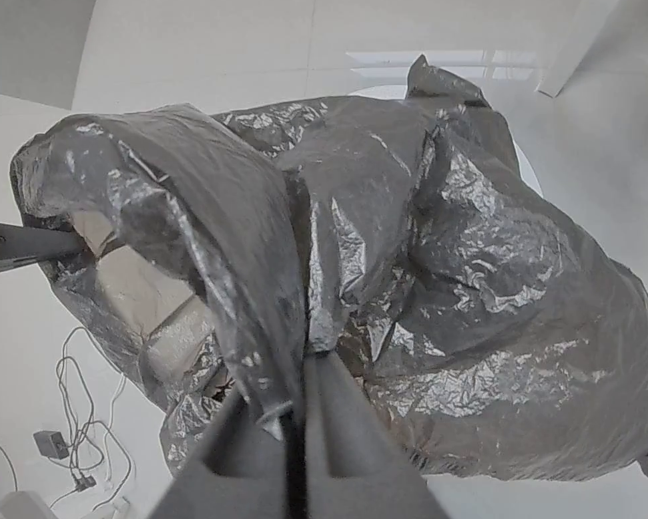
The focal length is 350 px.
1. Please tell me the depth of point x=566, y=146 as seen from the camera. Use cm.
39.8
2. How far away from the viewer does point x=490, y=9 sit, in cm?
39.1
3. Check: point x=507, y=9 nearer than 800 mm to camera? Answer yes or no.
yes
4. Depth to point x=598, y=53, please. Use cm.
35.3
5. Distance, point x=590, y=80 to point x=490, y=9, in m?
0.175
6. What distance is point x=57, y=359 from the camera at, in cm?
94.0
